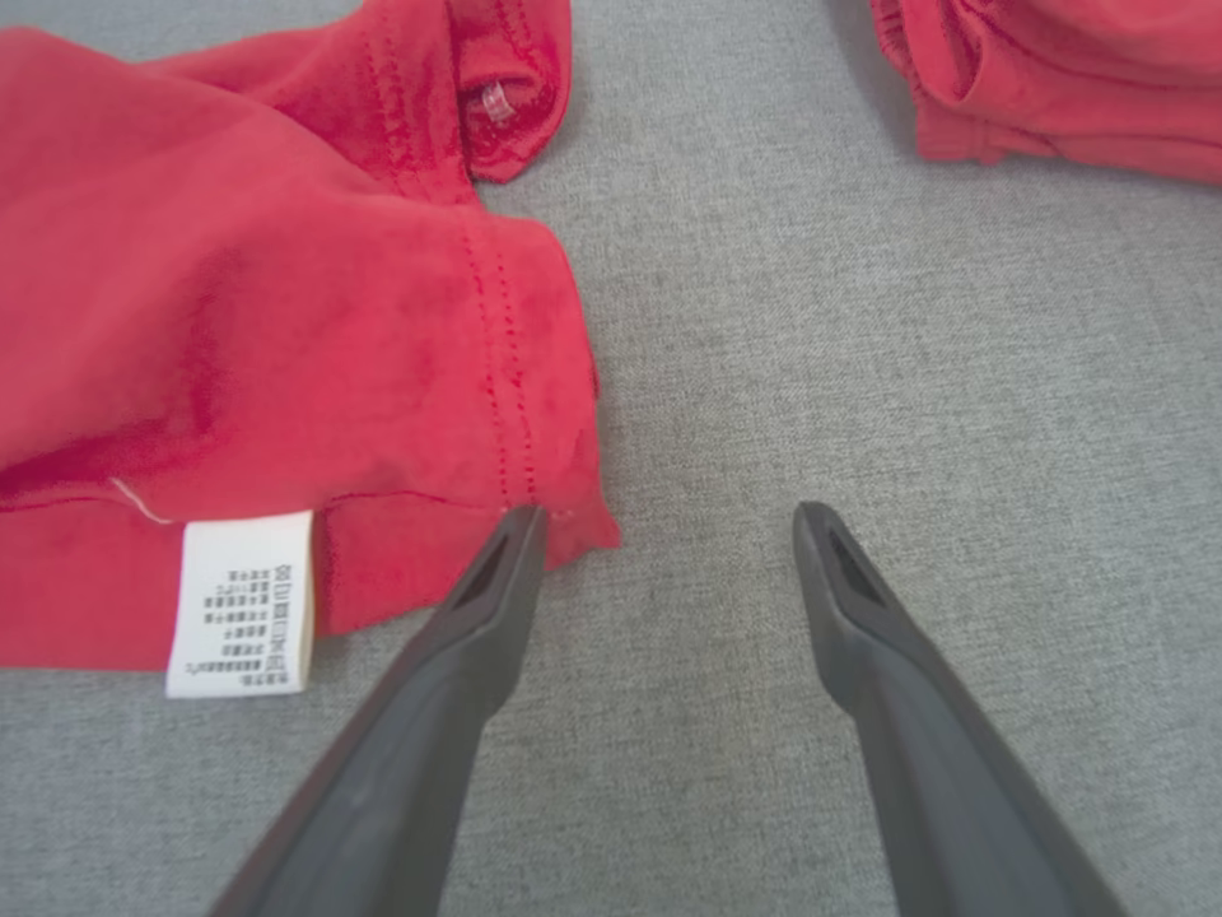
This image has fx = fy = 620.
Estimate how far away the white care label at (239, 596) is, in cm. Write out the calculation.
Actual size: about 3.2 cm
Opposite edges: (239, 521), (239, 697)
Size in the image = 697 - 521 = 176 px
Depth = focal length * actual size / size in the image = 620 * 3.2 / 176 = 11.3 cm
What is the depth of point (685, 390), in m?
0.140
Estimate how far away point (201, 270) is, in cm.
10.4
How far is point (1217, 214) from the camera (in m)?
0.159
